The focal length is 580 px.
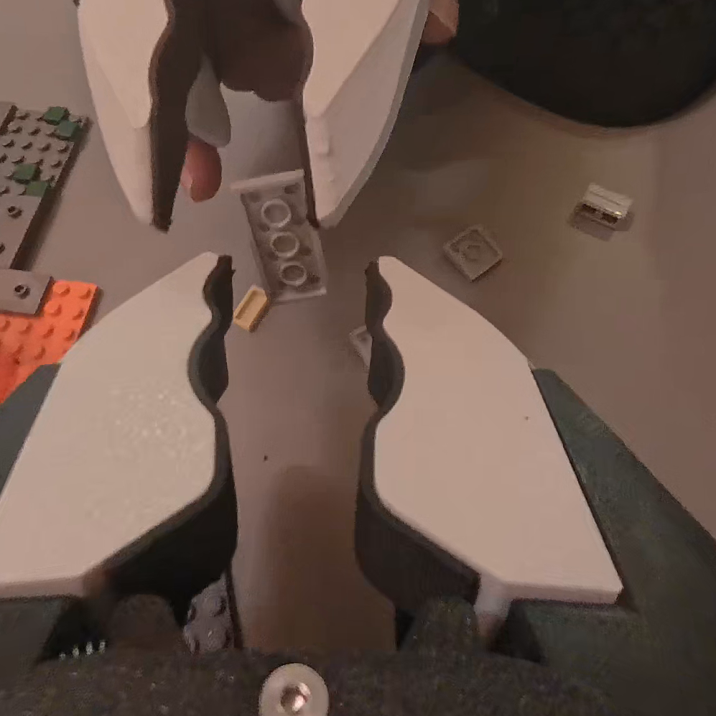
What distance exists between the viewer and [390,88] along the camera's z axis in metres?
0.11

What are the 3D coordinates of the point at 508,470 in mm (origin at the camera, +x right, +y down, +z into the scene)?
(19, 14, 80)

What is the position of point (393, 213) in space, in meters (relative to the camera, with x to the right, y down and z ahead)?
(0.012, -0.056, 0.217)

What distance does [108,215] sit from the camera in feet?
0.69

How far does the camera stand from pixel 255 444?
181 millimetres

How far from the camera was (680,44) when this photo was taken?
0.757ft

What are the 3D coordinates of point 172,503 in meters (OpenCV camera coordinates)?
(-0.023, 0.017, 0.070)

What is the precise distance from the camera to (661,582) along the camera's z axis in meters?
0.07

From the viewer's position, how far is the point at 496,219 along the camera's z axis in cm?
21.7

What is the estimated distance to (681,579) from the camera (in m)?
0.07

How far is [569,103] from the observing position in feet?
0.76

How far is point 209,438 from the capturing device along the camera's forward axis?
0.08 meters
